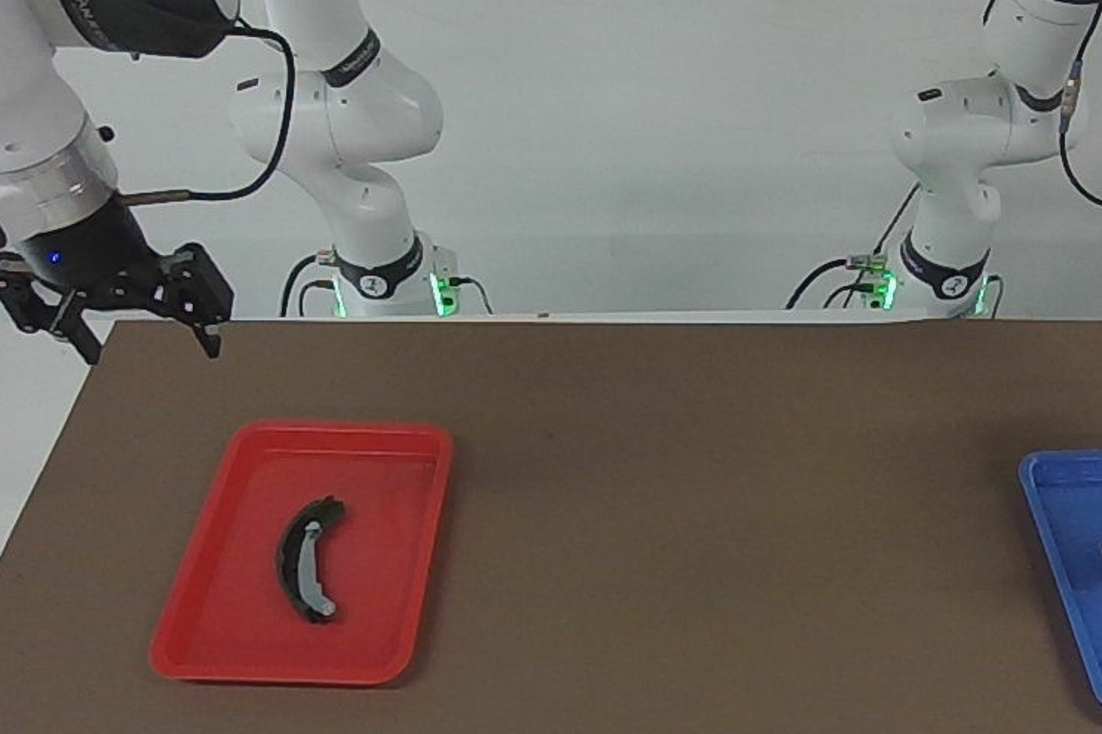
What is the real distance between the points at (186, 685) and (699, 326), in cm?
75.3
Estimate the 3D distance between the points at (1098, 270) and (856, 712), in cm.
152.3
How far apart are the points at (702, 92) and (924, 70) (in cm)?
39.8
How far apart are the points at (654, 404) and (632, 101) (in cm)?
76.2
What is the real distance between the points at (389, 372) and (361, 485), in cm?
18.4
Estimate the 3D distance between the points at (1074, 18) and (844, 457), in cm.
52.5
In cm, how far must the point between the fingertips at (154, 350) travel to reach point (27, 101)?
25.0
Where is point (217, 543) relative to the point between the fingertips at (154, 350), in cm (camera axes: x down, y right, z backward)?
16.9, -8.7, -27.6
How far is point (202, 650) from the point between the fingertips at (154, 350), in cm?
35.6
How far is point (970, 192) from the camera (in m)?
1.188
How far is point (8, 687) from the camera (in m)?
0.920
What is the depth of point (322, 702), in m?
0.919
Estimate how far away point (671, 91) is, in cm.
163.2
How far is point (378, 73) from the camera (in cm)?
105.9
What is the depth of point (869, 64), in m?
1.614
